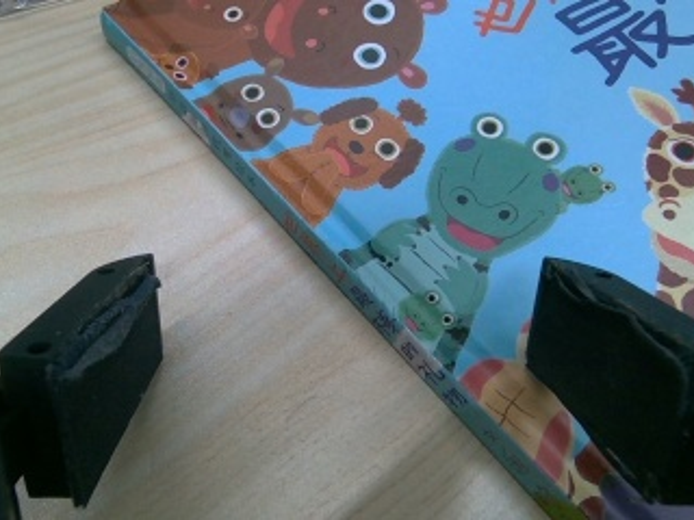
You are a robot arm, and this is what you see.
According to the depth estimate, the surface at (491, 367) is 9 cm from the camera.
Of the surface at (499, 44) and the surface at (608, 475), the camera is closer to the surface at (608, 475).
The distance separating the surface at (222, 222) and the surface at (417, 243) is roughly 5 cm.
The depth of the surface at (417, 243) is 10 cm.
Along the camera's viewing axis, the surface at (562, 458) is 9 cm out.
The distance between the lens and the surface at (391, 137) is 12 cm.
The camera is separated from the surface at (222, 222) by 12 cm.
